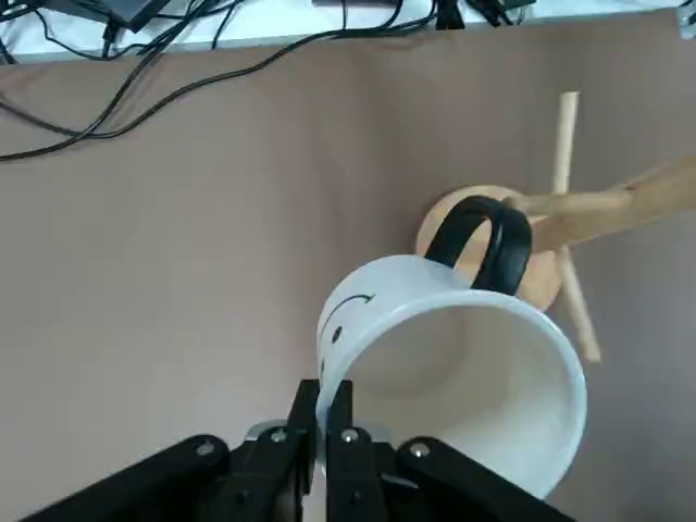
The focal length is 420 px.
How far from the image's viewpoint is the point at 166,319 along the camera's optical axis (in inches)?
15.93

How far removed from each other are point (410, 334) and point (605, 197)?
0.12 meters

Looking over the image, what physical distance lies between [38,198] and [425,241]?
15.08 inches

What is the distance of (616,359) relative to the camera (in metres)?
0.43

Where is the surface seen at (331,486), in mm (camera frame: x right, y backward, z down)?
(-4, -83, 43)

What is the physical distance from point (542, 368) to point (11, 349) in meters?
0.46

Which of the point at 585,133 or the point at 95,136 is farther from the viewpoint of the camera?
the point at 585,133

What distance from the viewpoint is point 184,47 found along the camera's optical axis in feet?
1.49

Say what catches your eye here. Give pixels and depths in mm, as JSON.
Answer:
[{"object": "mug", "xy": [452, 375], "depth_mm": 200}, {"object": "stand", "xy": [593, 210], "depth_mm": 221}]

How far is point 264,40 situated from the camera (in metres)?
0.46

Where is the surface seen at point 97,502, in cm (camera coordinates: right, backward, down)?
(-5.1, -8.5, 4.8)

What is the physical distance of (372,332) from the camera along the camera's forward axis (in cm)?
12.8

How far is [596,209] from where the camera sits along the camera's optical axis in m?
0.22

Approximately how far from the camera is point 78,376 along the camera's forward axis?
1.288 ft

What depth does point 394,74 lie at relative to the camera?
450mm

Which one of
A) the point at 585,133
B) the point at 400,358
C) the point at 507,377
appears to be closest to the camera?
the point at 507,377

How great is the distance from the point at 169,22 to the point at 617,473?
658 millimetres

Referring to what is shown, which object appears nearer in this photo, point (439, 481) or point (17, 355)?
point (439, 481)
